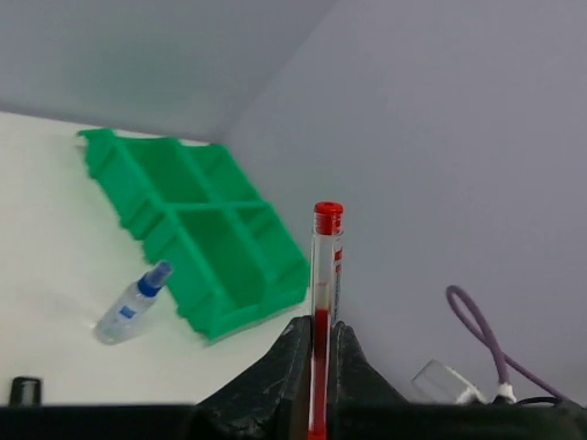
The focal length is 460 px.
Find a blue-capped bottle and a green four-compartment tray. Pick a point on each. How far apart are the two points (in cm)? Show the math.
Blue-capped bottle: pixel (115, 327), depth ≈ 48.0 cm
Green four-compartment tray: pixel (230, 240), depth ≈ 67.8 cm
Gap in the image plane ≈ 13.4 cm
Depth gap = 67.8 − 48.0 = 19.8 cm
Straight-line distance = √(gap in the image plane² + depth gap²) = √(13.4² + 19.8²) = 23.9 cm
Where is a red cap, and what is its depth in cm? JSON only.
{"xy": [329, 213], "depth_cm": 12.3}
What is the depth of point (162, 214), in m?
0.584
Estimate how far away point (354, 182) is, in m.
0.857
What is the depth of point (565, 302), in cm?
72.7
